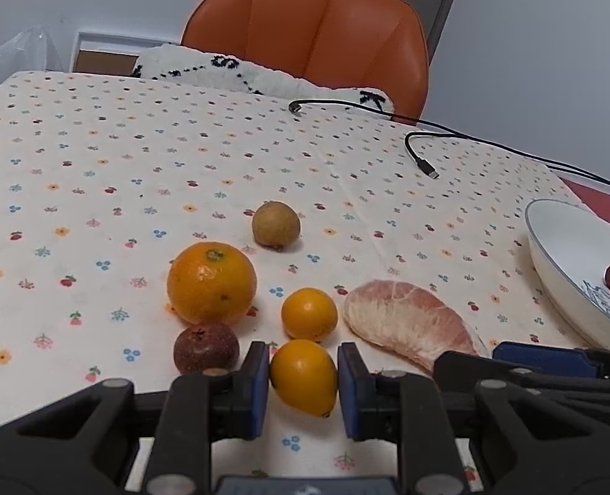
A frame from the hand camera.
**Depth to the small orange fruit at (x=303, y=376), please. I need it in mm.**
142 mm, roughly.

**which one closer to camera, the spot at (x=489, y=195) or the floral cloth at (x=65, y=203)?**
Going with the floral cloth at (x=65, y=203).

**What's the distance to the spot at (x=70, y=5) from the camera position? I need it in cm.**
Maybe 131.7 cm.

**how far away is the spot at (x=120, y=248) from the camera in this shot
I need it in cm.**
The spot at (x=120, y=248) sits about 22.6 cm away.

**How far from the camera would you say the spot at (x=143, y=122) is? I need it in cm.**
The spot at (x=143, y=122) sits about 36.2 cm away.

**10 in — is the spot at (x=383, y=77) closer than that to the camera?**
No

